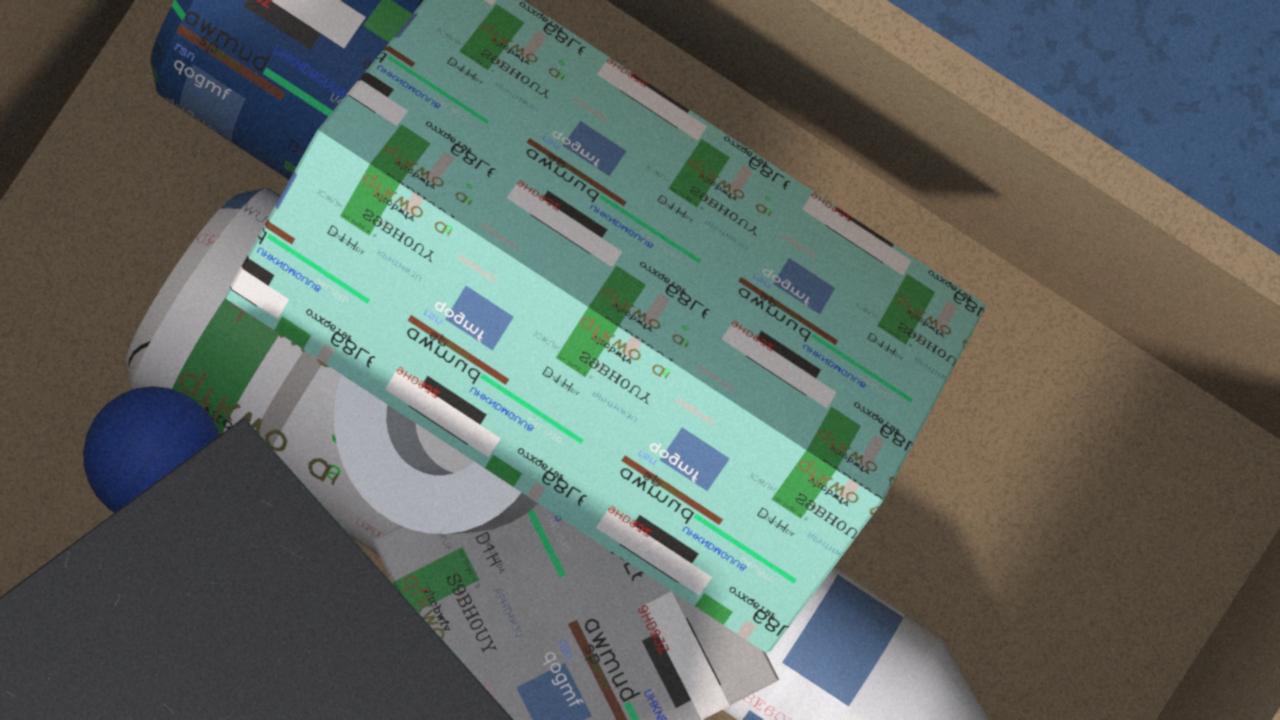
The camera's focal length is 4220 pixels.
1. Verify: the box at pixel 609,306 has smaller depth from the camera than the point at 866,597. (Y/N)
Y
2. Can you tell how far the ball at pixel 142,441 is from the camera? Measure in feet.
3.9 ft
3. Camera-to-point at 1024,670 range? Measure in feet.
4.2 ft
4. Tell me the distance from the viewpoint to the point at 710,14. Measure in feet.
3.9 ft
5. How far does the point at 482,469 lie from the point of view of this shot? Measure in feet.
3.8 ft
